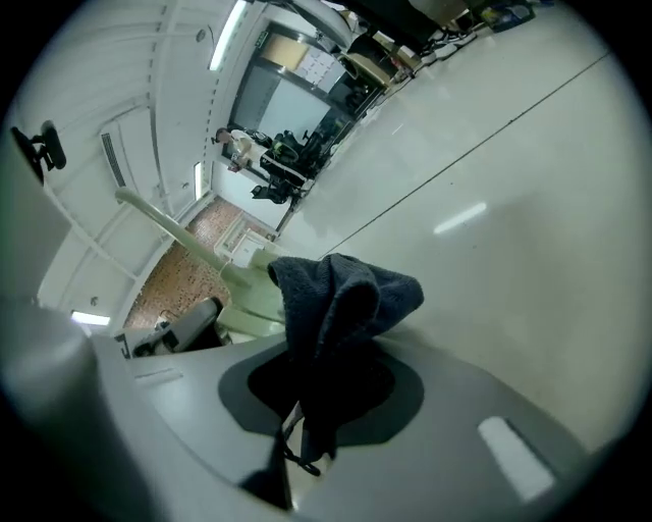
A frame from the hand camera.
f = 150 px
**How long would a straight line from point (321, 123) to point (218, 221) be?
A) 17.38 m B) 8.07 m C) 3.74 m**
C)

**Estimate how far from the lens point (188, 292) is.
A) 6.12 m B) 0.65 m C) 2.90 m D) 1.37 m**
C)

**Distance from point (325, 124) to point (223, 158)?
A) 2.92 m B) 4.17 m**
A)

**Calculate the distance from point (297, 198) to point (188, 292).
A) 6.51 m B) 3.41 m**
B)

